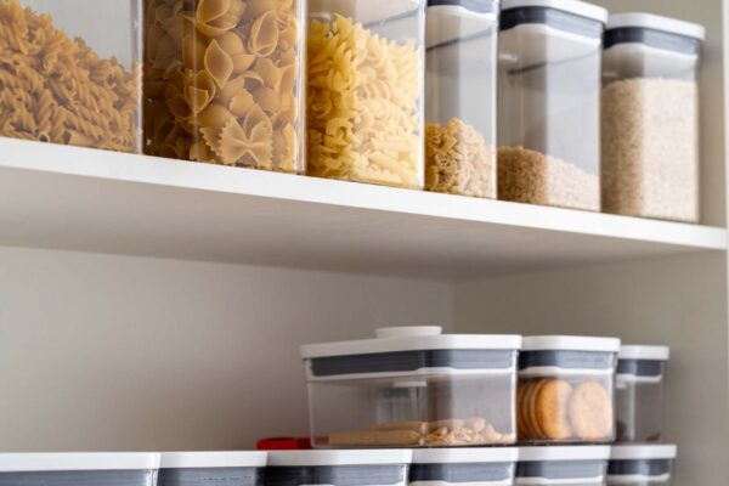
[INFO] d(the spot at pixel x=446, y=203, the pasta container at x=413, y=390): 0.18 m
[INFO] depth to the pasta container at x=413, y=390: 1.75 m
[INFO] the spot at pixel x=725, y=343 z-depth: 1.90 m
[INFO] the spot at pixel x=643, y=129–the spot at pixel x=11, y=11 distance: 0.69 m
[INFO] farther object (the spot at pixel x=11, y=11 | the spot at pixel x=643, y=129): the spot at pixel x=643, y=129
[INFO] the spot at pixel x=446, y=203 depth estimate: 1.70 m
